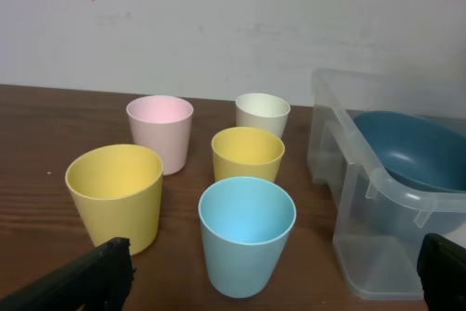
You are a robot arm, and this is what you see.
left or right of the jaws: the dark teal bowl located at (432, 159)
right

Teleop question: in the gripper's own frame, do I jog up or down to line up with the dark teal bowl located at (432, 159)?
down

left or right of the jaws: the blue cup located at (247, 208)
left

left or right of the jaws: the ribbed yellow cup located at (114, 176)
left

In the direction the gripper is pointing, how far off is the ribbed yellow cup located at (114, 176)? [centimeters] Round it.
18

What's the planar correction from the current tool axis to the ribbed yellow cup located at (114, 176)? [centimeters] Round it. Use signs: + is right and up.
(-15, -8)

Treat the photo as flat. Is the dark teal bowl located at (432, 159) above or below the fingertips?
above

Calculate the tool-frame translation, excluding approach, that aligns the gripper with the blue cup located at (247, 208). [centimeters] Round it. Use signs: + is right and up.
(-2, -10)

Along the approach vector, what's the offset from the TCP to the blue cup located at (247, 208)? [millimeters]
152

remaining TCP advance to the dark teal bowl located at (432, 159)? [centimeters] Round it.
28

